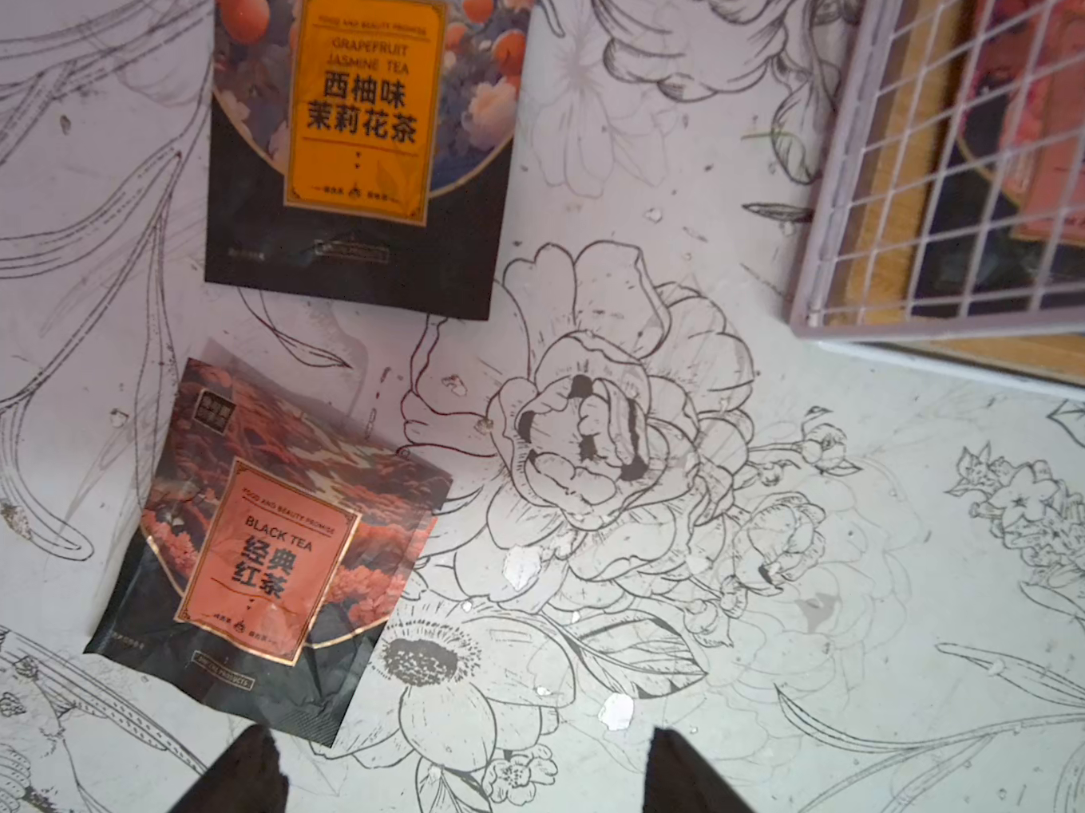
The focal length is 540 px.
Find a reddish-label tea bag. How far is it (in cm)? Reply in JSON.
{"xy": [273, 548], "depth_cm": 15.2}
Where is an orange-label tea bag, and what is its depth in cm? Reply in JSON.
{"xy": [358, 141], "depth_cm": 13.8}
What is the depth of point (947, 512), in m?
0.170
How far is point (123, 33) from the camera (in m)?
0.135
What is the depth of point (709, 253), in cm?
15.2
